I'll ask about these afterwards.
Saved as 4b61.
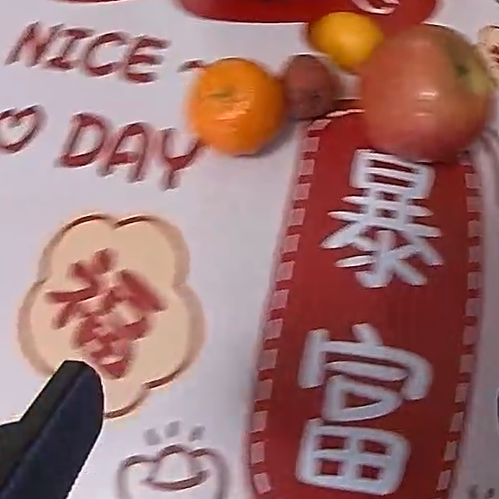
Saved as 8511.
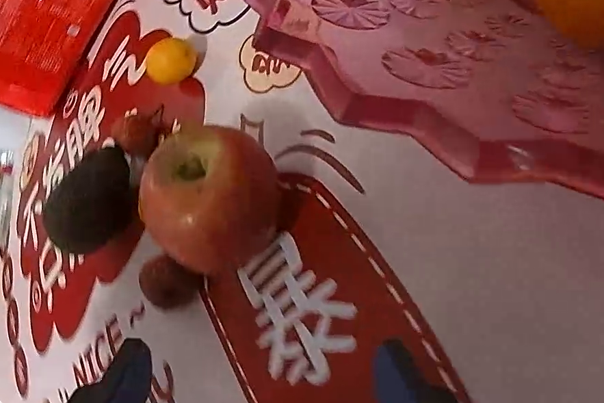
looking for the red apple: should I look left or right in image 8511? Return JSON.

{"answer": "left"}

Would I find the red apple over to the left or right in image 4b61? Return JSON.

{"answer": "right"}

